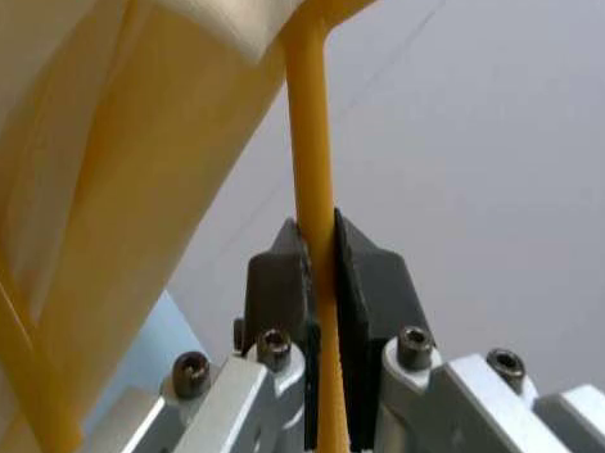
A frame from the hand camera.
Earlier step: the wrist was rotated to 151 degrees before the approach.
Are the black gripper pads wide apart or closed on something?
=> The pads are closed on something held between them.
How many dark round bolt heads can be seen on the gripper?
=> four
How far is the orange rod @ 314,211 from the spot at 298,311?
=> Estimated: 3.2 cm.
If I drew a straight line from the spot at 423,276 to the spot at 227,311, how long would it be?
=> They're about 26.2 cm apart.
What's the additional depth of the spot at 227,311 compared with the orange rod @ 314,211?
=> 44.6 cm behind.
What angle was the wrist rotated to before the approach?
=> 151 degrees
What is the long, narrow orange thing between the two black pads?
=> an orange rod
